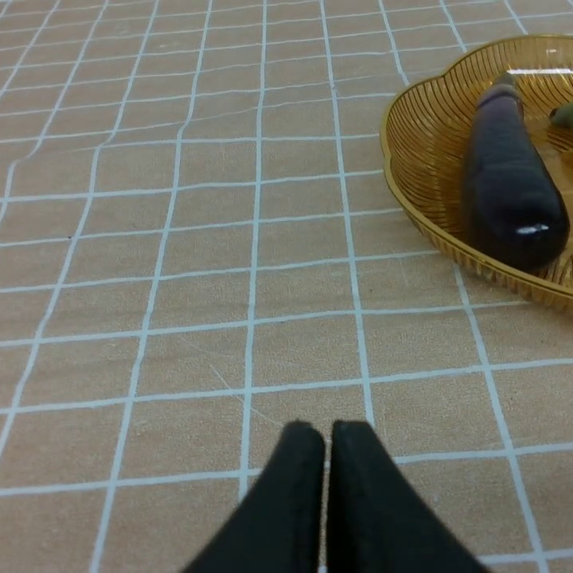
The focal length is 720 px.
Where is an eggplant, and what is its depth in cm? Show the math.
Position in the image: (516, 225)
Endpoints: (460, 197), (543, 163)
Size in the image = sqrt((543 - 460)**2 + (197 - 163)**2) = 90 px
Real size ~ 3.8 cm
Distance = focal length * real size / size in the image = 720 * 3.8 / 90 = 30.4 cm
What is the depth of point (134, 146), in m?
0.435
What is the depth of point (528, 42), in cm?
40.1
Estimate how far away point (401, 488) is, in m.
0.092
